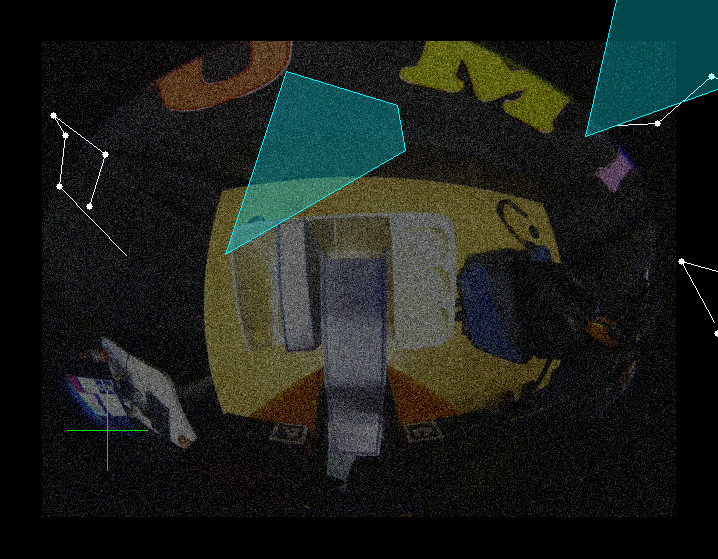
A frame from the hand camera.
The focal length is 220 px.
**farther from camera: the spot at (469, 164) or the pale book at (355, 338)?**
spot at (469, 164)

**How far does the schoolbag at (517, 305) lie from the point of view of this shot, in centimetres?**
47.1

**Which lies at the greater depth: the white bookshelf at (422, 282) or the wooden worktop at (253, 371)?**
wooden worktop

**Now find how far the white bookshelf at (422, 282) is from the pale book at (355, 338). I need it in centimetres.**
22.9

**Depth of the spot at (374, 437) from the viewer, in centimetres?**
10.3

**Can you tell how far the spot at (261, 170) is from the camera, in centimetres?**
46.6

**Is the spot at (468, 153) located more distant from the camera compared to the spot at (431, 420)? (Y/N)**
Y.

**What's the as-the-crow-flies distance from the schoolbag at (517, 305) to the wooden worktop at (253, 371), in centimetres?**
73.5

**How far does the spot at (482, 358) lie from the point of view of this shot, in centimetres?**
46.9

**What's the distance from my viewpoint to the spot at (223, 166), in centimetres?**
40.8

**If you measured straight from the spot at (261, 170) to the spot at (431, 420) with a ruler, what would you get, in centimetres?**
64.2

